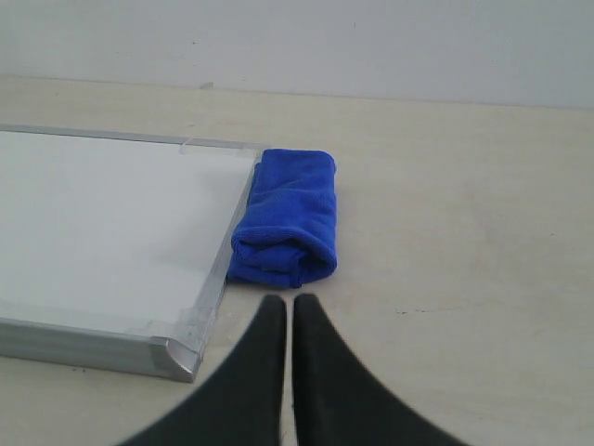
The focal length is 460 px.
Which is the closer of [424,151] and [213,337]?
[213,337]

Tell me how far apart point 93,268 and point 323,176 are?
0.21m

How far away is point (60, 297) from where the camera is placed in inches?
13.81

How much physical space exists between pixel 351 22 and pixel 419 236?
33.0 centimetres

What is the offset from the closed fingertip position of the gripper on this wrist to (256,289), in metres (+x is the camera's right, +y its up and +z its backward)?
(-0.031, -0.036, -0.242)

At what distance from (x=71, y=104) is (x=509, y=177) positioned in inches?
22.49

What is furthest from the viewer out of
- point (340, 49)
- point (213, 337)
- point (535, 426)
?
point (340, 49)

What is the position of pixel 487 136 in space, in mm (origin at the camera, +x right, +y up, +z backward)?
(238, 85, -572)

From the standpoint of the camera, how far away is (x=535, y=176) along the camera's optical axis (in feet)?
1.63

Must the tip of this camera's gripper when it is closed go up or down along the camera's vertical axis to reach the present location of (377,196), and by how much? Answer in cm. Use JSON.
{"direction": "up", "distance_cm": 4.0}

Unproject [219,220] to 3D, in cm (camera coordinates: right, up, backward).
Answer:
(-7.1, -1.5, -42.6)

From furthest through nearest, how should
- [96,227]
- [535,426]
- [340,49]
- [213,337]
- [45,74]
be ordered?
[45,74] > [340,49] > [96,227] > [213,337] > [535,426]

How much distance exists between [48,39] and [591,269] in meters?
0.75

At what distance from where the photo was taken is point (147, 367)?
0.30 meters

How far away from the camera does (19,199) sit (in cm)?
45.5

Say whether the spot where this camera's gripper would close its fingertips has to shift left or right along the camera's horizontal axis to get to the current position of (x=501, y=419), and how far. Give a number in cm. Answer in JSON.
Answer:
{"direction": "right", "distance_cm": 12.4}

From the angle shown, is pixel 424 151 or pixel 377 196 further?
pixel 424 151

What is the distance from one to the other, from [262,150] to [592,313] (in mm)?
354

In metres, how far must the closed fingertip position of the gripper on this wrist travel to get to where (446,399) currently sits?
0.21

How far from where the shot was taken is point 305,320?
0.10 m

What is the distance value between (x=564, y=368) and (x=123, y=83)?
66.9cm

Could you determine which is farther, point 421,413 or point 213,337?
point 213,337

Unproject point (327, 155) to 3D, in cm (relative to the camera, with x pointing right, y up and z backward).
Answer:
(3.1, 4.8, -44.8)

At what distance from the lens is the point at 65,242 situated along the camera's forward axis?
40.2 centimetres

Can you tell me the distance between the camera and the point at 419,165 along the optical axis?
515 mm

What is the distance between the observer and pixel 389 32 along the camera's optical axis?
60.5cm

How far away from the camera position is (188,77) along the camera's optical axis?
689mm
